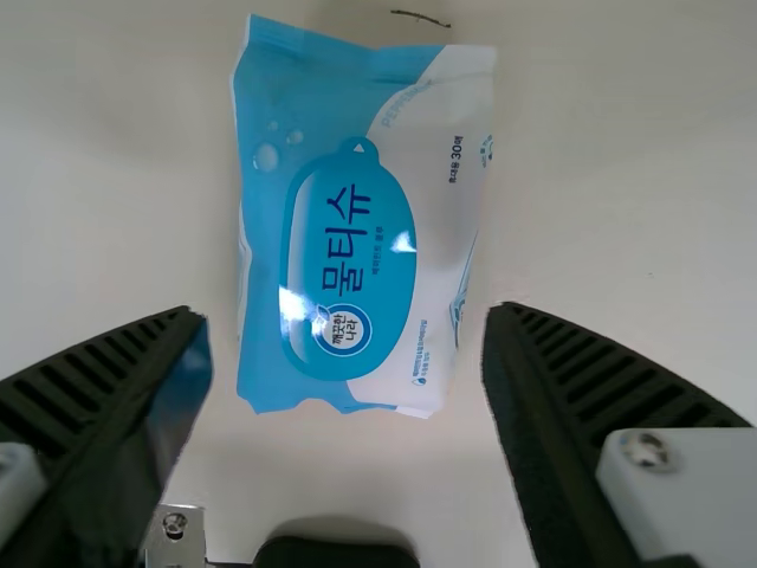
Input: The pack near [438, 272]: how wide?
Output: 7.7 cm
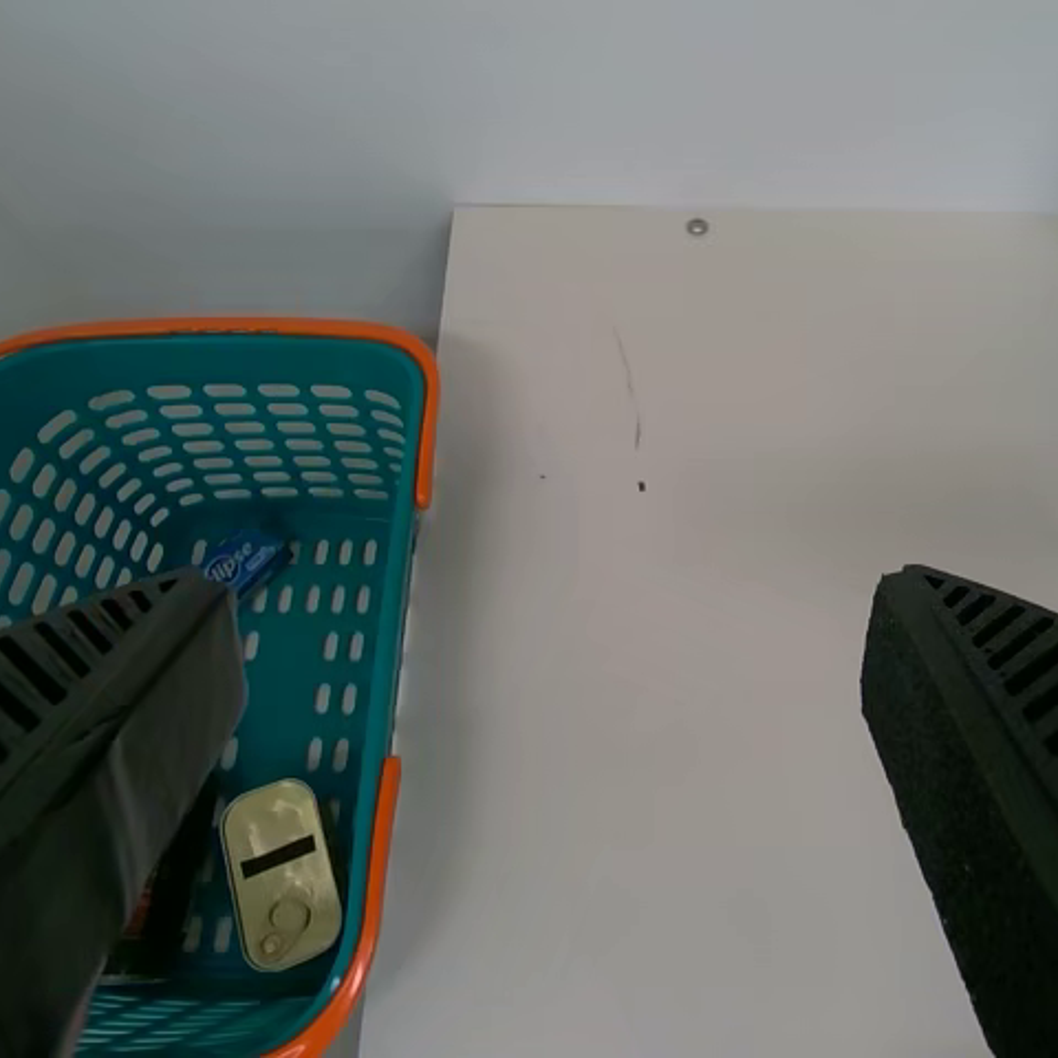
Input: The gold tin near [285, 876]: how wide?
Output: 5.8 cm
